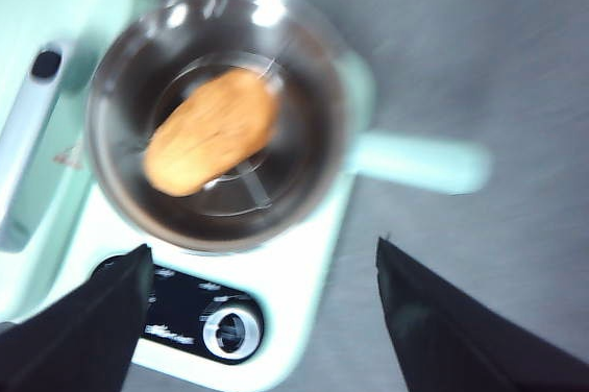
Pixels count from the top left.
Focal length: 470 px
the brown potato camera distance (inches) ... 10.4
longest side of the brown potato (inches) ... 3.4
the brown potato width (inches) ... 1.8
